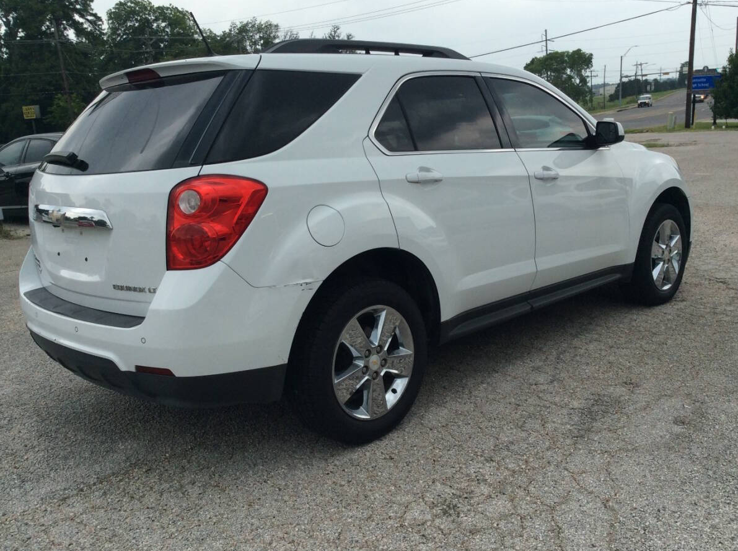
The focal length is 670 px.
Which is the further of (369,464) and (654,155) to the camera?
(654,155)

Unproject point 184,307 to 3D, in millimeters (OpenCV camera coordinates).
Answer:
(-689, 118, 2518)

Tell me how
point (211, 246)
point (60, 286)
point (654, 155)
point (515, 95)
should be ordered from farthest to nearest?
point (654, 155), point (515, 95), point (60, 286), point (211, 246)

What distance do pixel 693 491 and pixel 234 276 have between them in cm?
197

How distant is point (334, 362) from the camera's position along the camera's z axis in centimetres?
290

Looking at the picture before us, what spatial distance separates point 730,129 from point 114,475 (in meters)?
38.7

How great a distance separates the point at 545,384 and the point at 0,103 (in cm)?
6607

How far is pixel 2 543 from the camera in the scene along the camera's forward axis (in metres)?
2.50

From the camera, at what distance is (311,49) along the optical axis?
3.29 m

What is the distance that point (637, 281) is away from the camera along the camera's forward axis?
16.1 feet

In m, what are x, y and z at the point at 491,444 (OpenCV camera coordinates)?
(0.56, 0.78, 3.07)

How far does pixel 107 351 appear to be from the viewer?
8.85ft

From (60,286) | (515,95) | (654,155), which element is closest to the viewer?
(60,286)

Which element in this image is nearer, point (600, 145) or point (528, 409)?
point (528, 409)

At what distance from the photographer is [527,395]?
360cm

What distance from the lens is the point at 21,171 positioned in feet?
37.1

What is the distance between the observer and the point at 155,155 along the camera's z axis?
2.75 m

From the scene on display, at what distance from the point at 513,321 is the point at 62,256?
3.14 metres

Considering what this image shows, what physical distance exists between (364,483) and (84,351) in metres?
1.29

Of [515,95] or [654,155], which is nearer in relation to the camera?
[515,95]

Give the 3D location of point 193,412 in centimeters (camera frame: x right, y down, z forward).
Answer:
(-95, 74, 364)

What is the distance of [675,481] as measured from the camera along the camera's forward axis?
2.68 meters

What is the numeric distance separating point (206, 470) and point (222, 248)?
107 cm
